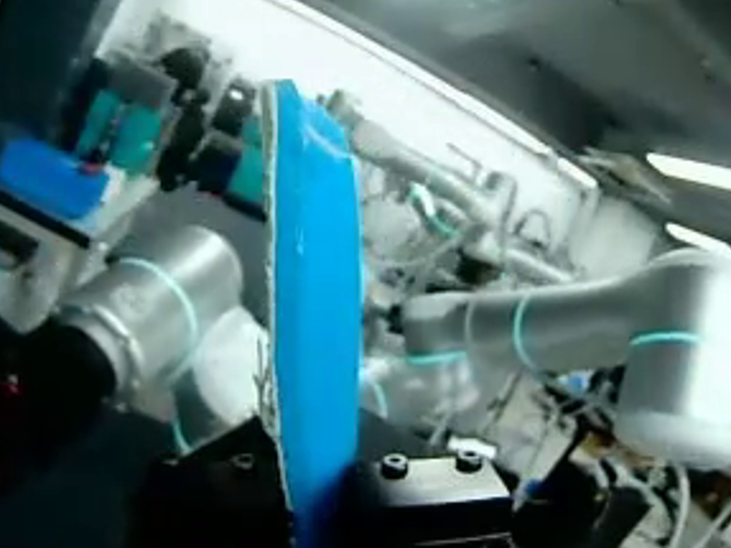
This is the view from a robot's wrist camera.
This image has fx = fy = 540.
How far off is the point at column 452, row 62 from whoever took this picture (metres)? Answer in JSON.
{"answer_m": 4.72}
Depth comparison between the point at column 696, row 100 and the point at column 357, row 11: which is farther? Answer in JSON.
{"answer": "point at column 357, row 11"}
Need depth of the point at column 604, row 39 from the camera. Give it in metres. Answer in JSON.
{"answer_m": 3.50}
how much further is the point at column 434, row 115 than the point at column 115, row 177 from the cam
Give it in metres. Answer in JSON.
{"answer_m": 3.10}
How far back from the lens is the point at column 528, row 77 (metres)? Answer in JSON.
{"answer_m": 4.88}
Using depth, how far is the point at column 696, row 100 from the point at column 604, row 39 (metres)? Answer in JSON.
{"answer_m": 0.92}
